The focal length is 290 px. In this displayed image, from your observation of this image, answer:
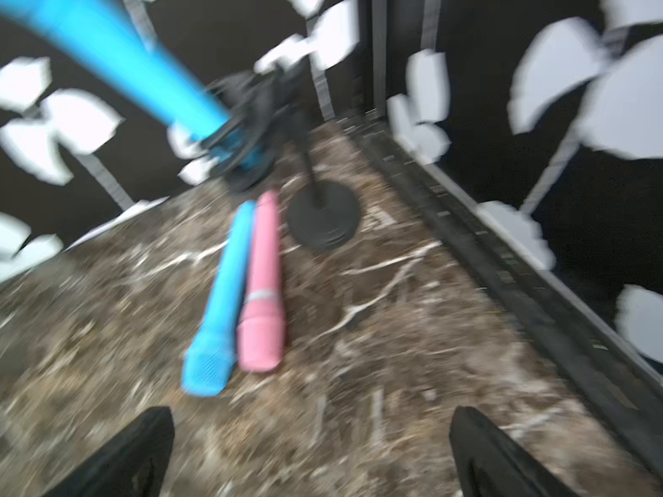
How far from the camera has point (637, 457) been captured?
23.3cm

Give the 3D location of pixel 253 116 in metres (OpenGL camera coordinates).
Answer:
(-0.063, 0.097, -0.223)

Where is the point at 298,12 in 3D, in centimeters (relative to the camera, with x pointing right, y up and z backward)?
(-5.0, 31.8, -41.7)

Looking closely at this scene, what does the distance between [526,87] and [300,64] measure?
1.007ft

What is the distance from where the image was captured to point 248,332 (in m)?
0.277

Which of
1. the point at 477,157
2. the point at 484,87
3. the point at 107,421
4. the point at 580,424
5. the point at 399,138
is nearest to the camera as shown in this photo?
the point at 580,424

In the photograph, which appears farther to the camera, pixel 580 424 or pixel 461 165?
pixel 461 165

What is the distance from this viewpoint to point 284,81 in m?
0.235

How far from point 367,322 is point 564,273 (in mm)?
231

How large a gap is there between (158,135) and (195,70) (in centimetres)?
11.2

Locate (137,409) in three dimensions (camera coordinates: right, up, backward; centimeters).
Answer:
(-21.3, -16.4, -29.1)

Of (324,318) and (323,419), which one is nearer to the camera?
(323,419)

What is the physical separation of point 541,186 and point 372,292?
0.686 ft

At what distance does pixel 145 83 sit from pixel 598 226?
0.402 metres

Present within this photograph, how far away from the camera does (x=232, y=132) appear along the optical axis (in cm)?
22.5

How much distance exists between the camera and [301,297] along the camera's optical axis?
33.6cm

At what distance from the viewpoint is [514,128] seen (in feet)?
1.082

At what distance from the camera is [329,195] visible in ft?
1.278

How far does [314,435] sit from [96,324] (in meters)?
0.324

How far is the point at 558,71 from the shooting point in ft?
0.887

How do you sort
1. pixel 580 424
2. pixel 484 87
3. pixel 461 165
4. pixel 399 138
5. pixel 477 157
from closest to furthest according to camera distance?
pixel 580 424 < pixel 484 87 < pixel 477 157 < pixel 461 165 < pixel 399 138

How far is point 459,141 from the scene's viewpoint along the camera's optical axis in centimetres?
41.2

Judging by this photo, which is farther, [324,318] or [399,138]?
[399,138]
